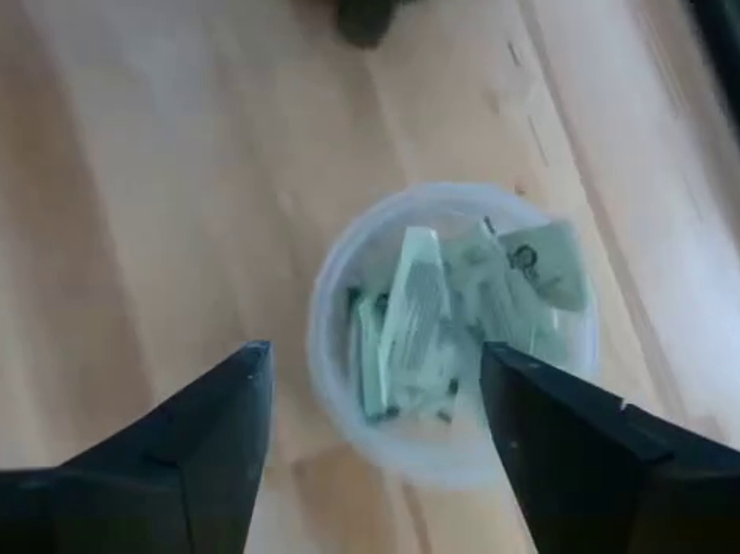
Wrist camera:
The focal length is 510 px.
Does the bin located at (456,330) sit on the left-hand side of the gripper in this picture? no
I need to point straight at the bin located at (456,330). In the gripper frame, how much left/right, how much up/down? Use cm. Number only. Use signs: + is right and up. [3.3, -2.6]
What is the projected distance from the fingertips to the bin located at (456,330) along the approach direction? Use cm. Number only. 6.5
